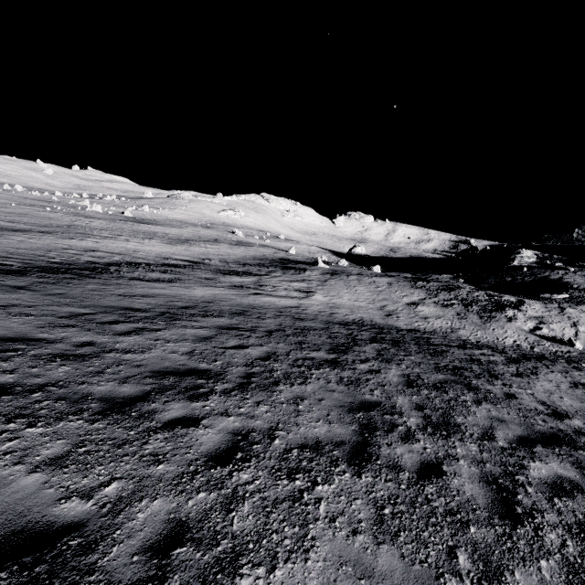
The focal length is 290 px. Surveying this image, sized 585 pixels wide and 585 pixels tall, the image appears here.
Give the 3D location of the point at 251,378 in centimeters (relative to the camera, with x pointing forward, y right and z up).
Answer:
(697, -97, -206)

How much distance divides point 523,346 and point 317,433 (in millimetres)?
17355

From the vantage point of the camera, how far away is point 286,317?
46.3 feet

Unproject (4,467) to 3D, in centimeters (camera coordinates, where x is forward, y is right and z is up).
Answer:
(345, -340, -207)

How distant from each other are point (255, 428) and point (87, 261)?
62.6 ft

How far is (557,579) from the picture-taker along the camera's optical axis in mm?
3268

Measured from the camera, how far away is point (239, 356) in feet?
27.0

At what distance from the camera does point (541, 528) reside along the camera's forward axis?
3947mm

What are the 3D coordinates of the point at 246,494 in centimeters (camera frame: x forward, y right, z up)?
(368, -58, -255)

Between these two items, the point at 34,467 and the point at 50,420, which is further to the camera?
the point at 50,420

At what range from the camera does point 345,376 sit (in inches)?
321

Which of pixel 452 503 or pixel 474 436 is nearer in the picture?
pixel 452 503

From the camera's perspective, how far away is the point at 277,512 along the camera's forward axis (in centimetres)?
351

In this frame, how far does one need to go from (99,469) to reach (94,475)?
11 centimetres

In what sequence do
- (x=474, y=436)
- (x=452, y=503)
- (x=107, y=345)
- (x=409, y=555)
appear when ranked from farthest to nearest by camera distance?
(x=107, y=345)
(x=474, y=436)
(x=452, y=503)
(x=409, y=555)

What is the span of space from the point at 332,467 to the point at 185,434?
7.65ft

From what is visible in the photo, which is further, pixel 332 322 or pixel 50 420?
pixel 332 322

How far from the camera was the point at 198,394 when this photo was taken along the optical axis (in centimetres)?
585

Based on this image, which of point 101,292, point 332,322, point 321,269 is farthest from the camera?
point 321,269

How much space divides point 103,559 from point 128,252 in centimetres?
2651

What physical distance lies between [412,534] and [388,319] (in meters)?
15.5

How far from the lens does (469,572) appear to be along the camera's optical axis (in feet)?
10.5

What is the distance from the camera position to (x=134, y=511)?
10.5 feet
